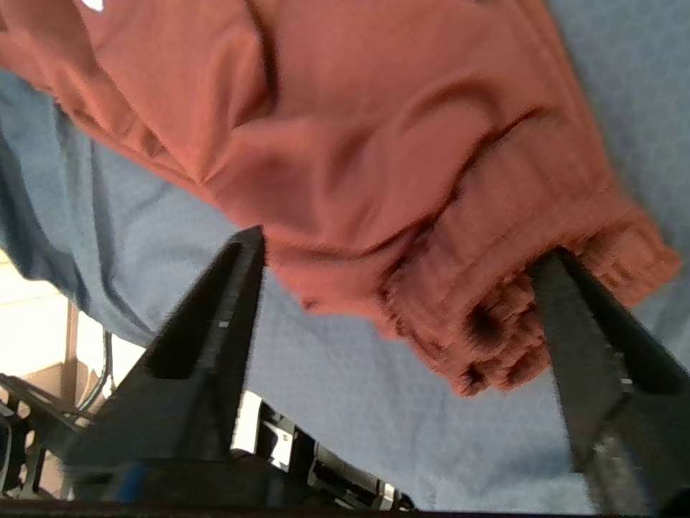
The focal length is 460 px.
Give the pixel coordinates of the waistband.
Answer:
(507, 302)

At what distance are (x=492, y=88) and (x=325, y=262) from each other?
3.19 inches

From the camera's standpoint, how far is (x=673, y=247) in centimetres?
16.1

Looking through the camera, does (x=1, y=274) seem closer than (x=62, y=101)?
No

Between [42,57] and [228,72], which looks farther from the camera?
[42,57]

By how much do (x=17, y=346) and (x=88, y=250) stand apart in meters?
1.272

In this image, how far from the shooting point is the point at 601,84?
0.517 feet

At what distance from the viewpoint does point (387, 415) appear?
0.824ft

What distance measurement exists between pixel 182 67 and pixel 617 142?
18.1cm

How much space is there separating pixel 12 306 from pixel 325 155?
146.3 cm

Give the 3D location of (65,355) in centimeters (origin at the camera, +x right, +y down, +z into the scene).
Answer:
(-89.5, 30.8, 150.3)

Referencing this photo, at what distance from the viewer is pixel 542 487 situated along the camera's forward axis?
0.207 m

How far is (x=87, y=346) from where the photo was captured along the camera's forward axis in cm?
146.2

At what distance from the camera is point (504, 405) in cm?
21.1

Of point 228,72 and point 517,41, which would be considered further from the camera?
point 228,72

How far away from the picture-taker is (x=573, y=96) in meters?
0.149

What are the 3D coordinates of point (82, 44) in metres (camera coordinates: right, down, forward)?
(-0.156, -0.127, 0.279)

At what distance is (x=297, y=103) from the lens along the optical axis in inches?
7.41
